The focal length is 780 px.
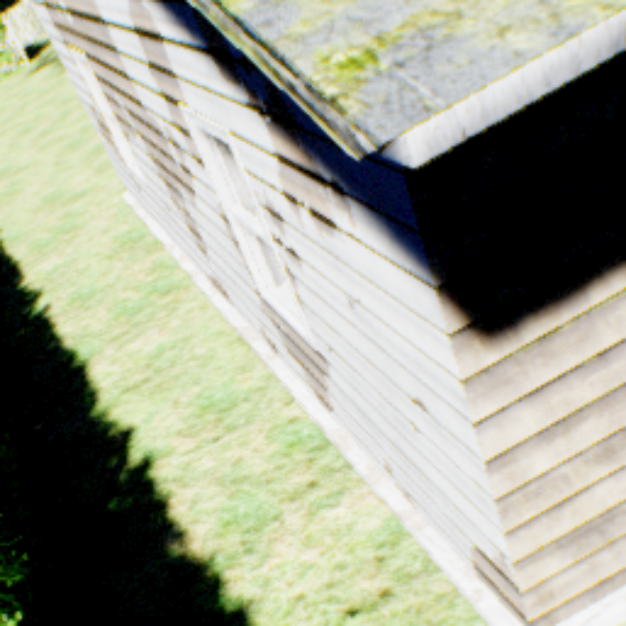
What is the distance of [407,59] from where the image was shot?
1.28 meters

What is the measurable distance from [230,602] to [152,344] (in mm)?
4014

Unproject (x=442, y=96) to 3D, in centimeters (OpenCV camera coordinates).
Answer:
(17, -29, 121)

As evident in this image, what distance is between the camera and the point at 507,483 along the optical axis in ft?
11.7

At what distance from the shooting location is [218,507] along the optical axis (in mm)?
6011

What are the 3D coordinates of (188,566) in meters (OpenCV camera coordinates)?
(-0.93, 1.91, 5.57)

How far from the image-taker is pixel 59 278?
1119 cm

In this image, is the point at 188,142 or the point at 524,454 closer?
the point at 524,454

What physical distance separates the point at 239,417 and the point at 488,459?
3754mm

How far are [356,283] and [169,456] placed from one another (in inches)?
141

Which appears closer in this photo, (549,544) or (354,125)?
(354,125)

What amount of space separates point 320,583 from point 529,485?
6.53 feet

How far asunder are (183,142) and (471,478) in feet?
11.6

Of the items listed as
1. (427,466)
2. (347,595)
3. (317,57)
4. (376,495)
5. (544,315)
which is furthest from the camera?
(376,495)

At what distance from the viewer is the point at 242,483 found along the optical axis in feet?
20.2

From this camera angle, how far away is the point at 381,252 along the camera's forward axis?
131 inches

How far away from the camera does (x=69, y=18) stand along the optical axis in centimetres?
840

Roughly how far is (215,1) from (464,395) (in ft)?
6.95

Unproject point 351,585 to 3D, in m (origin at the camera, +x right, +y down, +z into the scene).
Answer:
(0.25, 1.80, 4.98)

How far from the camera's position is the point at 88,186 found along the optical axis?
564 inches

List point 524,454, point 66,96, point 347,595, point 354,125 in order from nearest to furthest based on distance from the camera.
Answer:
point 354,125 → point 524,454 → point 347,595 → point 66,96

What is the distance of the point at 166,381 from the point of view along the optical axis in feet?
25.8

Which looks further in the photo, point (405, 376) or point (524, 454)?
point (405, 376)
